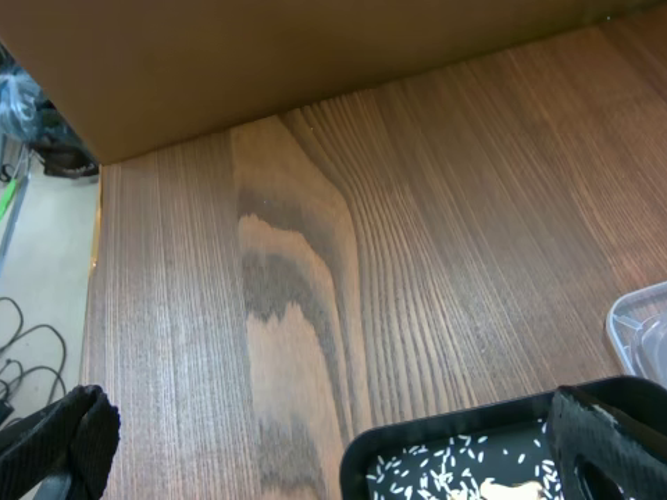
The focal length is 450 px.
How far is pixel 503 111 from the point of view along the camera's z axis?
0.402m

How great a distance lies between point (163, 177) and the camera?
447 millimetres

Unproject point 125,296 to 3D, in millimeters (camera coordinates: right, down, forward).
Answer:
(-179, 40, 387)

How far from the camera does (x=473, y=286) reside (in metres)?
0.330

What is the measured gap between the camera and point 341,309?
343mm

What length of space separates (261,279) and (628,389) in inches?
10.16

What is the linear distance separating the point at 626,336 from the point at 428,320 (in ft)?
0.414

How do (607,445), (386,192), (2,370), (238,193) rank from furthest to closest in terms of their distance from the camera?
(2,370) > (238,193) > (386,192) > (607,445)

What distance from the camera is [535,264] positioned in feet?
1.078

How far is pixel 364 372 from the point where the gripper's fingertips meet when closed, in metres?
0.228

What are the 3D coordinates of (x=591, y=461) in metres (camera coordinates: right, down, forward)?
(0.046, 0.038, 0.080)

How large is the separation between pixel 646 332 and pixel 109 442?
315 millimetres

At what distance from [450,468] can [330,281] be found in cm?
15.6

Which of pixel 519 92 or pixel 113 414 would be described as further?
pixel 519 92

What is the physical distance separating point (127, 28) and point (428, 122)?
0.872 ft

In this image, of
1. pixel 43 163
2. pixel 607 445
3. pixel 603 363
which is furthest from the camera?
pixel 43 163

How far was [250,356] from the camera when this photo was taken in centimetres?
33.9

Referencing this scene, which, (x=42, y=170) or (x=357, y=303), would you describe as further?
(x=42, y=170)

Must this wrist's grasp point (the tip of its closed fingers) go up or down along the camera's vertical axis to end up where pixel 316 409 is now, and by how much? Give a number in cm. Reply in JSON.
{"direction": "down", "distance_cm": 7.6}

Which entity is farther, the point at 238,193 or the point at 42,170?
the point at 42,170

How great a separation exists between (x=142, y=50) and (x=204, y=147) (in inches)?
4.18

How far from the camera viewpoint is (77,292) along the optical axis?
135.8 cm

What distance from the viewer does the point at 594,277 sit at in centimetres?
31.5

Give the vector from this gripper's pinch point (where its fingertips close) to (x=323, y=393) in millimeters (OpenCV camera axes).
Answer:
(-6, 67, 220)

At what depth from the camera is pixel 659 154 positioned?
1.153 feet

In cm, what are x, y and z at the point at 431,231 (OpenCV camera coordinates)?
(7.8, -1.5, 35.9)

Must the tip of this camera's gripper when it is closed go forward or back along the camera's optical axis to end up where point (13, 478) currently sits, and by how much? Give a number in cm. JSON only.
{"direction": "back", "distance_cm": 2.8}
